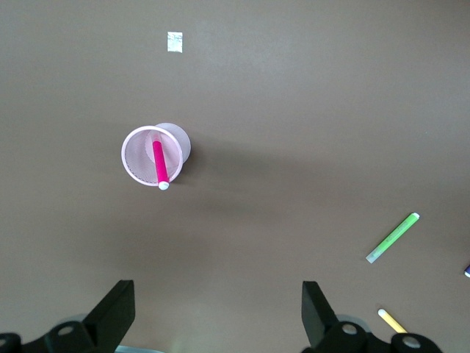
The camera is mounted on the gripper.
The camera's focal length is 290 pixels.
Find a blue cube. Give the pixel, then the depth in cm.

Not in this picture.

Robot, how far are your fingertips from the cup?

About 31.3 cm.

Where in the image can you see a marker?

(159, 164)

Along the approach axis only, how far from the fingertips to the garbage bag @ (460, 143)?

No garbage bag in view.

